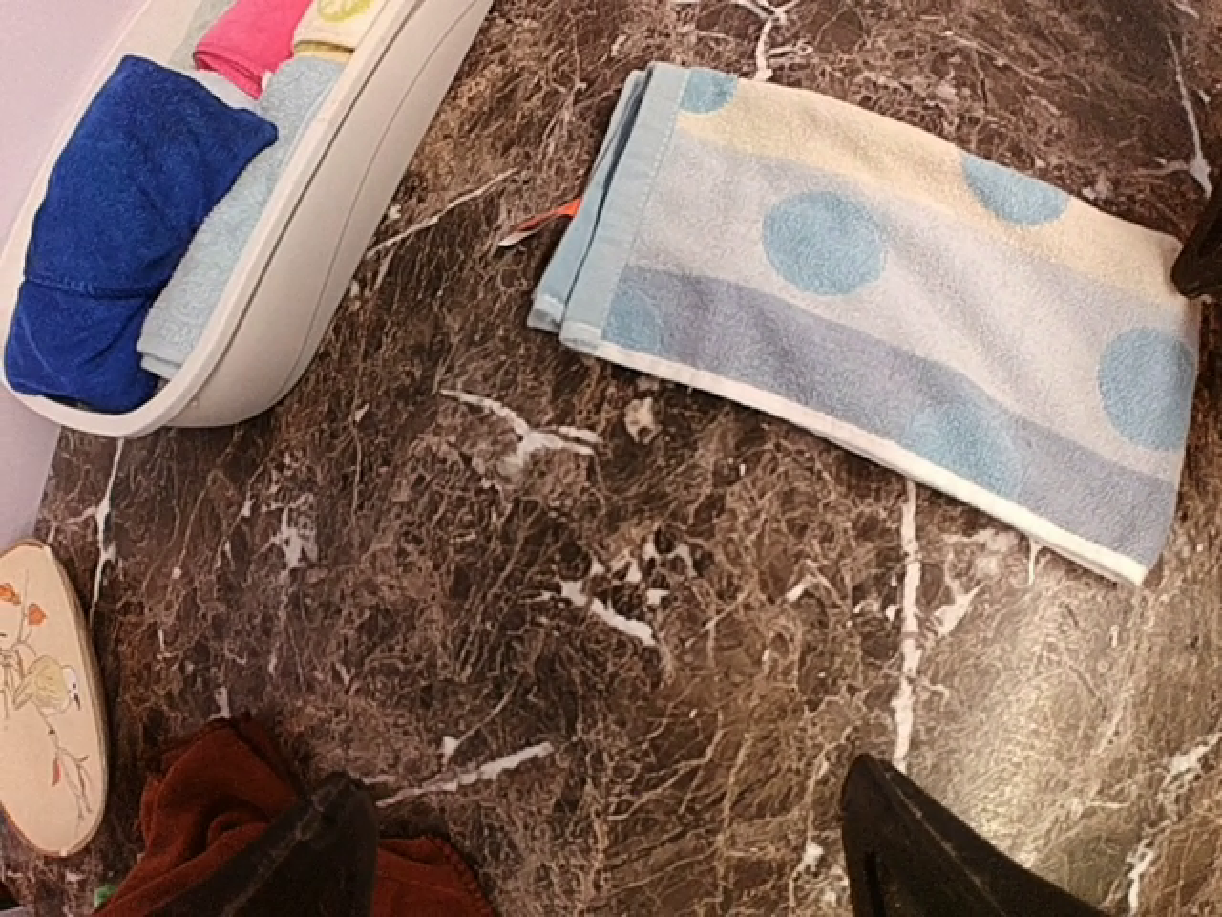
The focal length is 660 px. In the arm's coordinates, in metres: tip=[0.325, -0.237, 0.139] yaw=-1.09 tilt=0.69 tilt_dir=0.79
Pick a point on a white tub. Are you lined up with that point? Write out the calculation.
White tub: at (260, 339)
Spot straight below the gripper: (699, 700)
Offset right in the picture ≈ -0.153 m
Offset up in the picture ≈ 0.130 m
Picture right, in the arm's axes = (cos(yaw), sin(yaw)) = (cos(-1.09), sin(-1.09)) = (0.462, -0.887)
Picture up, in the arm's axes = (-sin(yaw), cos(yaw)) = (0.887, 0.462)
Move = offset right · picture right + offset up · picture up = -0.153 · (0.462, -0.887) + 0.130 · (0.887, 0.462) = (0.045, 0.196) m
Goal = tip + move = (0.325, -0.237) + (0.045, 0.196) = (0.370, -0.041) m
Length of the move = √(0.045² + 0.196²) = 0.201 m
Lined up (within 0.02 m)? 0.201 ≥ 0.02, so no
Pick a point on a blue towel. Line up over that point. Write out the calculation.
Blue towel: at (298, 86)
Spot straight below the gripper: (699, 700)
Offset right in the picture ≈ -0.145 m
Offset up in the picture ≈ 0.243 m
Picture right, in the arm's axes = (cos(yaw), sin(yaw)) = (cos(-1.09), sin(-1.09)) = (0.462, -0.887)
Picture up, in the arm's axes = (-sin(yaw), cos(yaw)) = (0.887, 0.462)
Move = offset right · picture right + offset up · picture up = -0.145 · (0.462, -0.887) + 0.243 · (0.887, 0.462) = (0.149, 0.241) m
Goal = tip + move = (0.325, -0.237) + (0.149, 0.241) = (0.474, 0.004) m
Length of the move = √(0.149² + 0.241²) = 0.283 m
Lined up before the move (within 0.02 m)? 0.283 ≥ 0.02, so no
